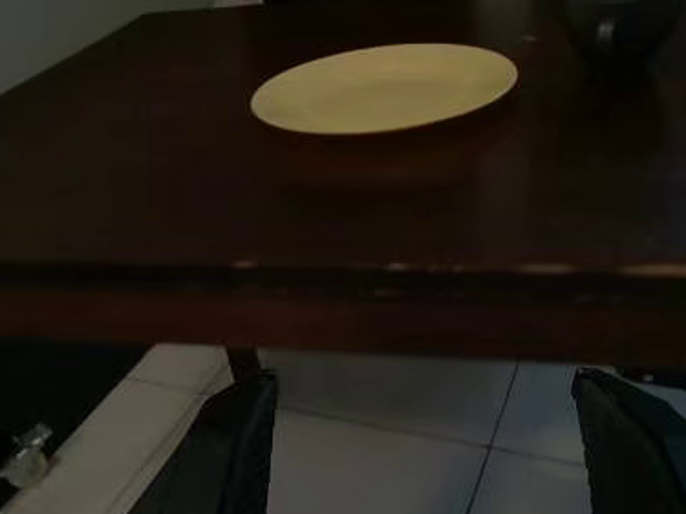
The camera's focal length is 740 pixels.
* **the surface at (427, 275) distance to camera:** 14 in
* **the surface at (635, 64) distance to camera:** 22 in
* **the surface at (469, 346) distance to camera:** 15 in
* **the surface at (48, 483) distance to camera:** 47 in
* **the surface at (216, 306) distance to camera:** 16 in
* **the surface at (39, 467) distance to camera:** 48 in
